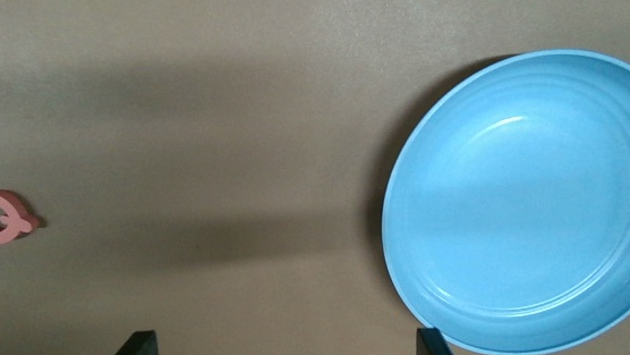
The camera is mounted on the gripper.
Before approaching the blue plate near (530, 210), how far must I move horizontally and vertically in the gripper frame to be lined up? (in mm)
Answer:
Right by 153 mm, then up by 22 mm
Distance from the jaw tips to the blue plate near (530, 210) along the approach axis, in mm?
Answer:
127 mm
